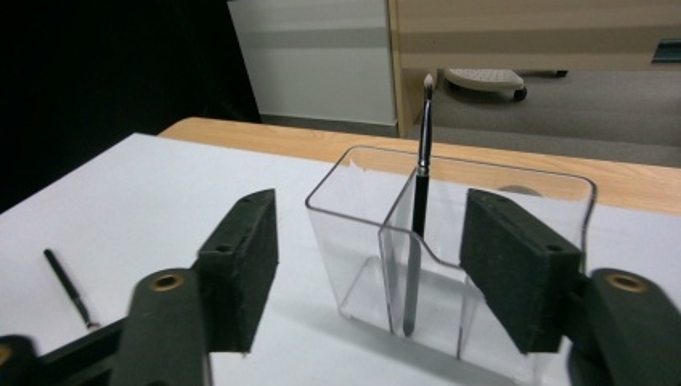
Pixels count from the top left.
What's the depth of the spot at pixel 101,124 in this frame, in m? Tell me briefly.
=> About 1.26 metres from the camera.
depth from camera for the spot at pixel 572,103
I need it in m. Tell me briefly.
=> Approximately 1.58 metres.
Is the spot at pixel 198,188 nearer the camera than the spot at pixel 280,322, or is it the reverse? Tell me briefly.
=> It looks like the spot at pixel 280,322 is nearer.
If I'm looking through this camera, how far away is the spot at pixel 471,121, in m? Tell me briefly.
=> The spot at pixel 471,121 sits about 1.60 metres away.
